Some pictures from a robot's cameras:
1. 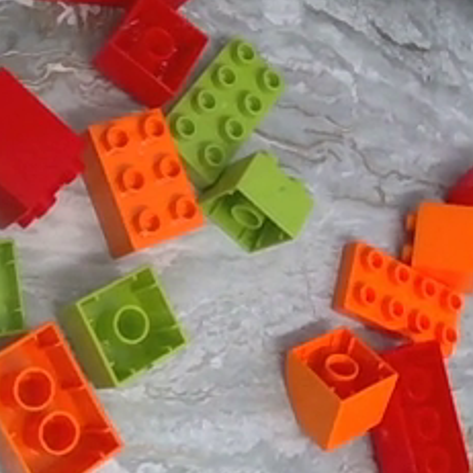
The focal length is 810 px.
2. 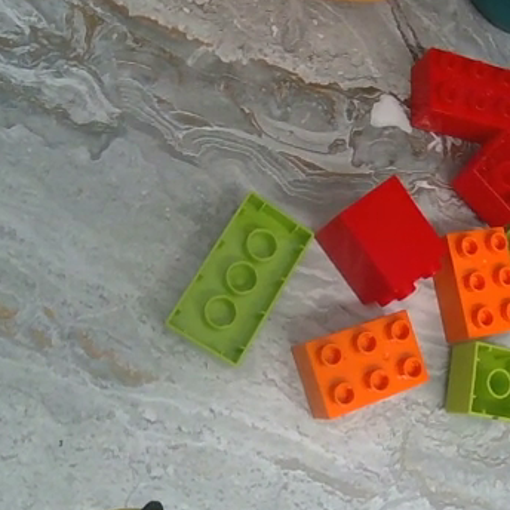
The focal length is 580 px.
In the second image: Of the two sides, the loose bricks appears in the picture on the right.
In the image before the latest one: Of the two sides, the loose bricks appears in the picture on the left.
